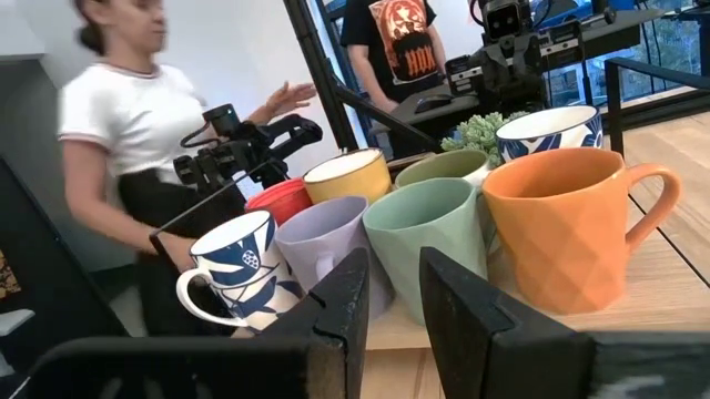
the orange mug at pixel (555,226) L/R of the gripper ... Right
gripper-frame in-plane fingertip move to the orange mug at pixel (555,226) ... 4.3 in right, 1.5 in down
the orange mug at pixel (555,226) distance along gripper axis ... 4.2 in
